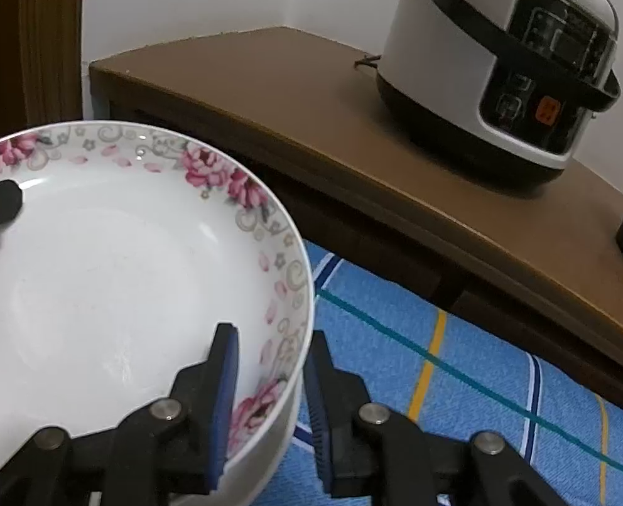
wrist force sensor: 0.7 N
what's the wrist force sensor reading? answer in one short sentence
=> the wrist force sensor reads 0.7 N.
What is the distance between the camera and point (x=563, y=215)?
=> Roughly 0.311 m.
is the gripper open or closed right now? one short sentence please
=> the gripper is partly open, with a gap between its jaws.
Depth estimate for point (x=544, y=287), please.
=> That's 0.232 m.
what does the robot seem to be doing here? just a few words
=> gripping a floral dish by its rim
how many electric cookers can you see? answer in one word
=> one
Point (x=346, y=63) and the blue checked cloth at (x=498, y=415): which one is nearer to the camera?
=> That would be the blue checked cloth at (x=498, y=415).
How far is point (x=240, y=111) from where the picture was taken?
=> It's 0.278 m away.
